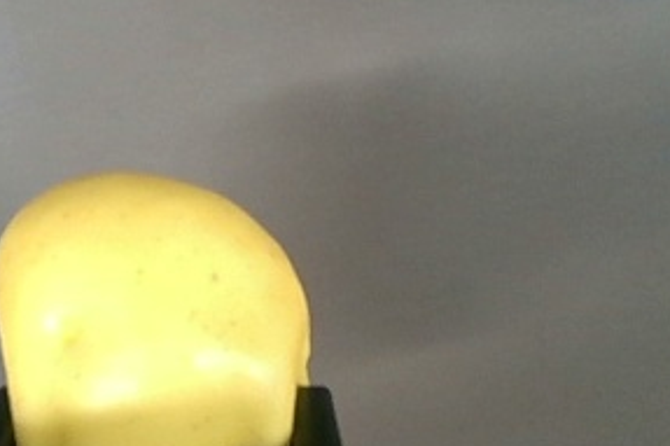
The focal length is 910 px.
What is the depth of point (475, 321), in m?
0.31
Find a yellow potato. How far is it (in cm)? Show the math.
Position in the image: (152, 321)
Edge pixels: (16, 435), (291, 415)
Size in the image = √((291 - 16)² + (435 - 415)²) = 276 px
Actual size ≈ 4.4 cm
Depth = focal length × actual size / size in the image = 910 × 4.4 / 276 = 14.5 cm
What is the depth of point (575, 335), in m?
0.31
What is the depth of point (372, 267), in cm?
30.8
